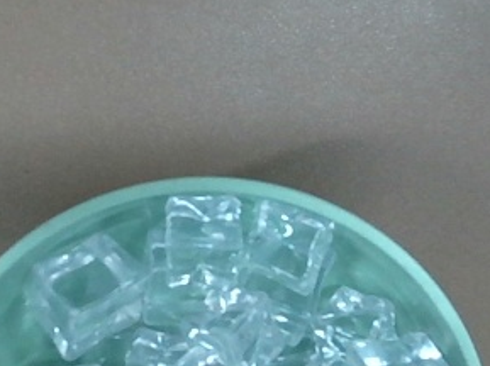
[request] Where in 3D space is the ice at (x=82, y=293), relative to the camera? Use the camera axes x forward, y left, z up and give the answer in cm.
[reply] 16.6, 4.1, -2.9
